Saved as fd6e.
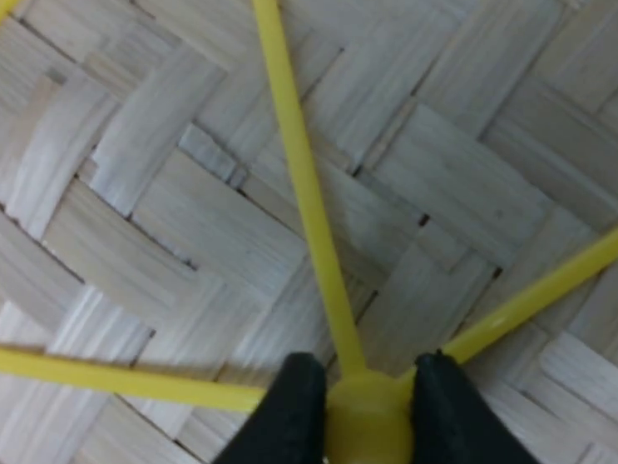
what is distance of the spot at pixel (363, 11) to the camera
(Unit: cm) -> Roughly 14.1 cm.
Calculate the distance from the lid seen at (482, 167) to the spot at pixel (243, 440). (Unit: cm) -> Roughly 7.4 cm.
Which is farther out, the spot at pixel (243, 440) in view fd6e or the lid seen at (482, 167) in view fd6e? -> The lid seen at (482, 167) in view fd6e.
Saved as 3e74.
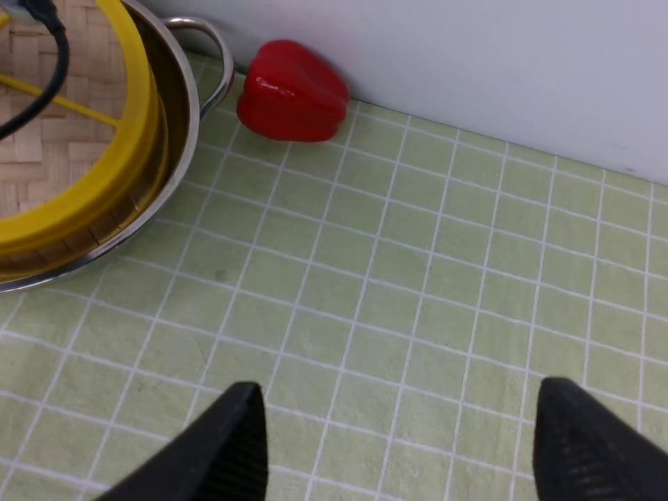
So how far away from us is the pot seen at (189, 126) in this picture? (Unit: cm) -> Roughly 47.5 cm.
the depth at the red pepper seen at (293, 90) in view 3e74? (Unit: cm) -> Roughly 51.4 cm.
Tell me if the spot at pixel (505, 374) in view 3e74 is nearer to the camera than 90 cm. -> Yes.
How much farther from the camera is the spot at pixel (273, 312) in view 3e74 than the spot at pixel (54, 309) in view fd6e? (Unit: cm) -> 34.5 cm.
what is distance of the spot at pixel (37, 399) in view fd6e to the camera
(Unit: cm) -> Roughly 15.3 cm.
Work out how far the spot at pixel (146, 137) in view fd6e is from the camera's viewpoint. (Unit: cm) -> Roughly 15.1 cm.
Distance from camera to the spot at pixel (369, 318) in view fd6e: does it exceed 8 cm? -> Yes.
